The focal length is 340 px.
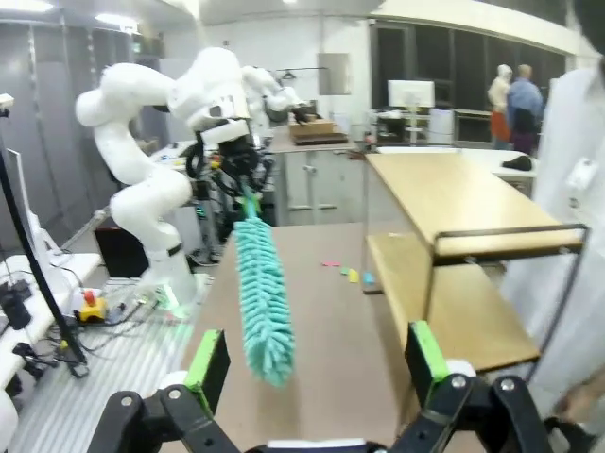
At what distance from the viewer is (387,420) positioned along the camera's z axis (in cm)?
49.1

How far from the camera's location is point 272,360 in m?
0.385

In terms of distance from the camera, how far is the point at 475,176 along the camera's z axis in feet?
1.698

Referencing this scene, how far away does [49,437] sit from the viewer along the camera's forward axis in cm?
54.6

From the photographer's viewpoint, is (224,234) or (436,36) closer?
(224,234)

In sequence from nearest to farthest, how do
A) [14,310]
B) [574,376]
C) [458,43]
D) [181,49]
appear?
[574,376], [14,310], [181,49], [458,43]

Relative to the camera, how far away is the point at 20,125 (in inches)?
95.65

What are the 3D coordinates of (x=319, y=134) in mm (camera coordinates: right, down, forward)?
(119, -725, 2406)

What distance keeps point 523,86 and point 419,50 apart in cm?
231.9

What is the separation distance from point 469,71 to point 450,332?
20.987 feet

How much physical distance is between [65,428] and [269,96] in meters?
2.257

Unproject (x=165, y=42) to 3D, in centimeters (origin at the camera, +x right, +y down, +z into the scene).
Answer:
(-209.5, -291.5, 433.2)

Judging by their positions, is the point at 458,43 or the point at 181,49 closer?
the point at 181,49

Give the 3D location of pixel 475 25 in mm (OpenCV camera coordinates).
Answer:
(2959, -3595, 4541)

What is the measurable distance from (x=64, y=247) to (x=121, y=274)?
1.562 meters

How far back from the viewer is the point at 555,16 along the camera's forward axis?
3853 millimetres

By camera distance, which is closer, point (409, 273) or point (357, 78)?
point (409, 273)

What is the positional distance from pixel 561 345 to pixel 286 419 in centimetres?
53.3

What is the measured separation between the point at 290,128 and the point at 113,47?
3.428 m

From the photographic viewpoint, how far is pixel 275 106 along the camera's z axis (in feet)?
7.476

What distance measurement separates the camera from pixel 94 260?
1.078 m

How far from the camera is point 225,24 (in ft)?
15.571

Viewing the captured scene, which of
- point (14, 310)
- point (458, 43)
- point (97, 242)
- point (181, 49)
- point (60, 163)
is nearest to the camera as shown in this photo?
point (14, 310)
